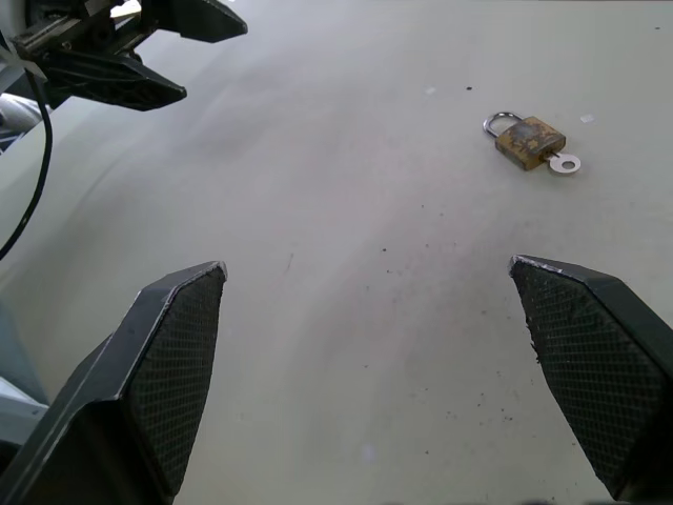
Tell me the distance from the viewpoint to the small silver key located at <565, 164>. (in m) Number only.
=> 0.195
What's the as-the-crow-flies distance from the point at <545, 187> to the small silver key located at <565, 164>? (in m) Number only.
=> 0.016
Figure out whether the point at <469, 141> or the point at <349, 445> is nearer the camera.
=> point at <349, 445>
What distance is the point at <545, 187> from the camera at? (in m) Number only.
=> 0.192
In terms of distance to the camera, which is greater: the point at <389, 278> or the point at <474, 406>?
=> point at <389, 278>
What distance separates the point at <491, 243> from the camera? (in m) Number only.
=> 0.185
